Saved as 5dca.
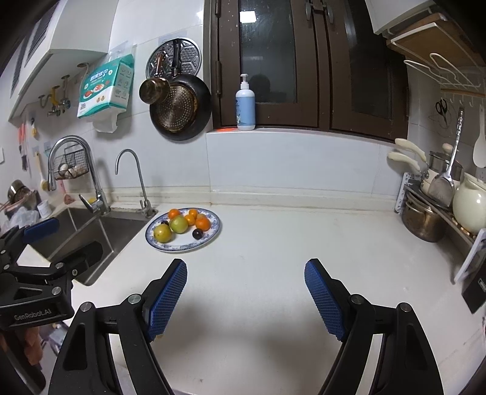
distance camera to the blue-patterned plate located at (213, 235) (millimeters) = 467
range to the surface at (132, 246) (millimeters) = 441
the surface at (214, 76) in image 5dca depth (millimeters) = 510
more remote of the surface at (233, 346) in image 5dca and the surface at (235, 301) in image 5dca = surface at (235, 301) in image 5dca
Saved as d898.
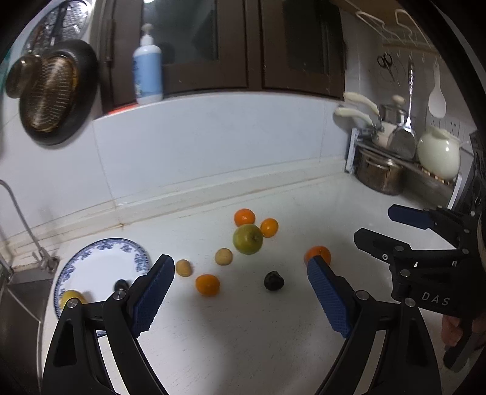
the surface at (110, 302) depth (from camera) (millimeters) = 61
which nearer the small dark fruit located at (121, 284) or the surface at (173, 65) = small dark fruit located at (121, 284)
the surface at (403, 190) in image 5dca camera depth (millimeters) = 498
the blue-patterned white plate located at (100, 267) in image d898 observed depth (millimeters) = 260
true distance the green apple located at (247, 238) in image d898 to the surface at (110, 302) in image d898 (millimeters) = 233
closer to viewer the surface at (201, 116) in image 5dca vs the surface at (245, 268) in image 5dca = surface at (245, 268) in image 5dca
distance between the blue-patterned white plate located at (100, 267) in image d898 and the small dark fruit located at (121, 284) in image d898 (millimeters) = 96
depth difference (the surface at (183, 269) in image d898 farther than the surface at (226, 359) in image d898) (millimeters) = 95
